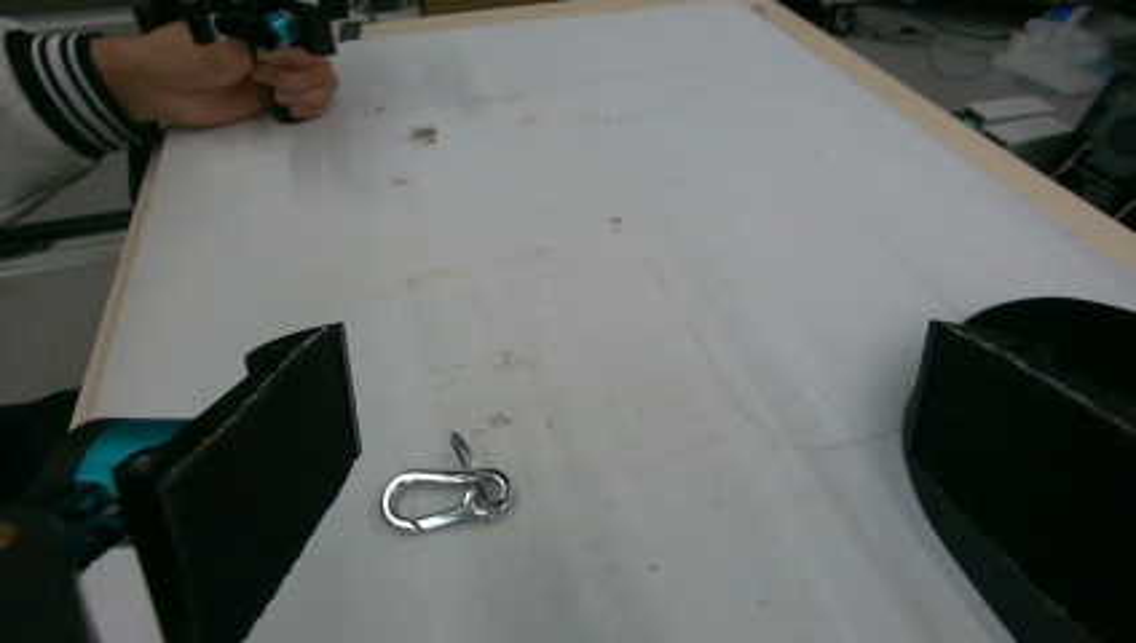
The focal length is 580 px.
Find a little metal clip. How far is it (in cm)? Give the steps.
Pixel: (486, 488)
Edges: (403, 529), (482, 469)
Size in pixels = sqrt((482 - 403)**2 + (529 - 469)**2) = 99 px
True size ~ 3.5 cm
Depth = focal length * true size / size in pixels = 580 * 3.5 / 99 = 20.5 cm
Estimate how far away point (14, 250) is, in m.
1.285
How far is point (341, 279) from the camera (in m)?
0.300
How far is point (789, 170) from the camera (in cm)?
37.3
